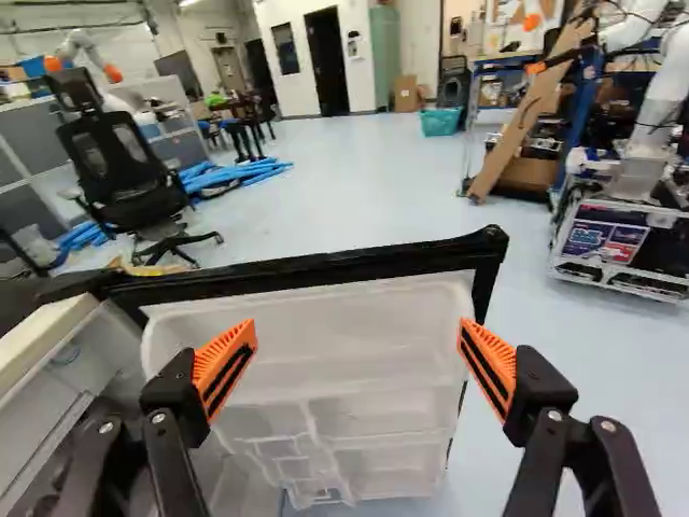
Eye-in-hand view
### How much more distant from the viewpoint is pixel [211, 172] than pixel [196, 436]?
291 centimeters

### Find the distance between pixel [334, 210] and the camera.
218 centimeters

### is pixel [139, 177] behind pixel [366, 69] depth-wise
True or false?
false

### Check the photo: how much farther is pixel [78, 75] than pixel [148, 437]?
101 centimeters

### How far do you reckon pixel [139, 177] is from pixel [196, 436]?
191 centimeters

